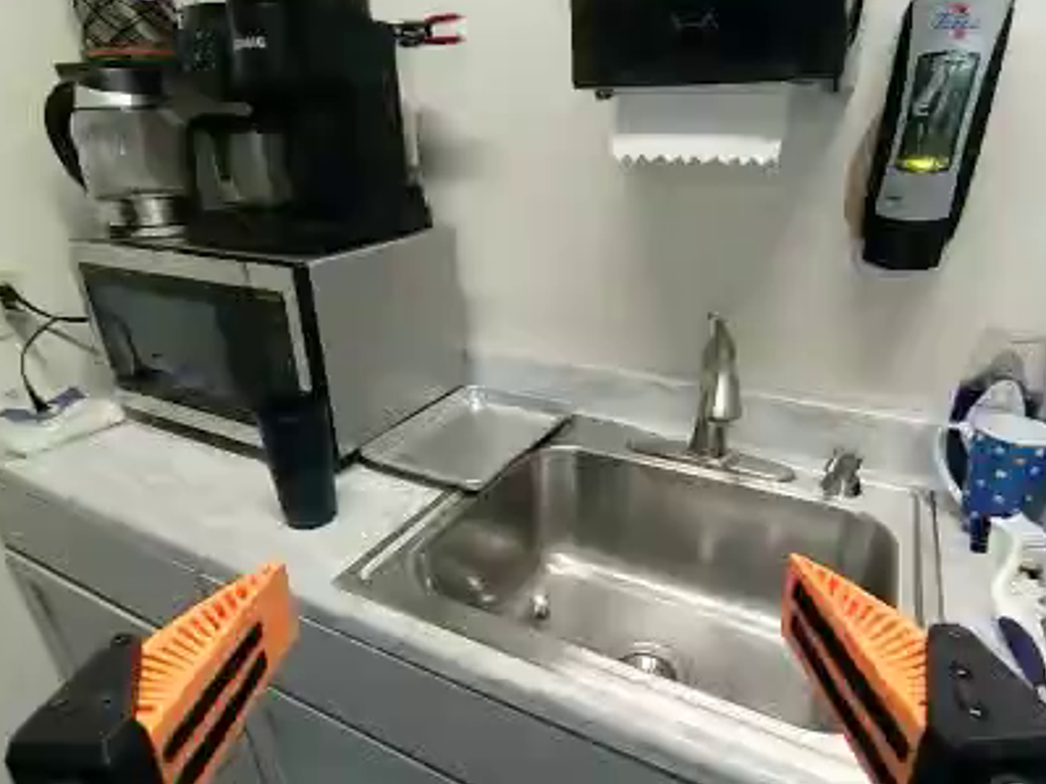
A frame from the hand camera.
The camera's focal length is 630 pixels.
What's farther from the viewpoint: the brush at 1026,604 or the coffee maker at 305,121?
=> Probably the coffee maker.
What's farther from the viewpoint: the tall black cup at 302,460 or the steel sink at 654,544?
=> Probably the steel sink.
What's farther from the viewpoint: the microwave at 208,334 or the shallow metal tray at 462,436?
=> Probably the shallow metal tray.
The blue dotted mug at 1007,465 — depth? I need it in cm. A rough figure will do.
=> It's roughly 73 centimeters from the lens.
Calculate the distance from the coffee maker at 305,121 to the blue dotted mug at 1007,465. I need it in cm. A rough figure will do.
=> Close to 101 centimeters.
